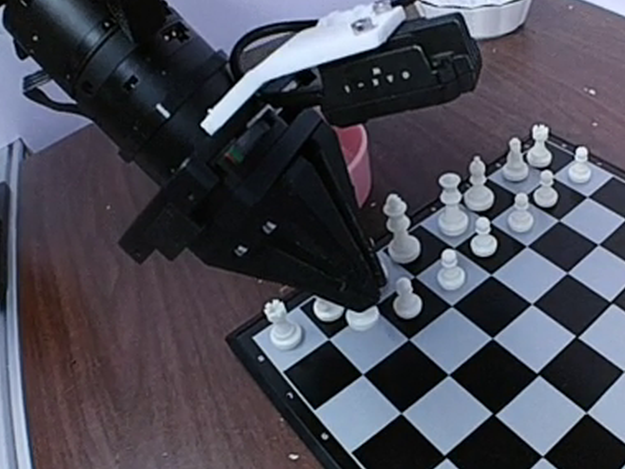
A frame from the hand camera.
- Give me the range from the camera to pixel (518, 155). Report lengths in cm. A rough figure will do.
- It's 35 centimetres away.
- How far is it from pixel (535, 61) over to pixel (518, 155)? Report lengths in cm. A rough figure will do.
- ~21 centimetres
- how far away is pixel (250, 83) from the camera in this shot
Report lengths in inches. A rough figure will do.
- Its depth is about 7 inches.
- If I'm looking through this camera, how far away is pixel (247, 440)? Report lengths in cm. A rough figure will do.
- I'd estimate 29 centimetres.
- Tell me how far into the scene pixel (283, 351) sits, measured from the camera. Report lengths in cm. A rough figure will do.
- It's 31 centimetres away.
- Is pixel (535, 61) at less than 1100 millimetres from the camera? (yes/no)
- Yes
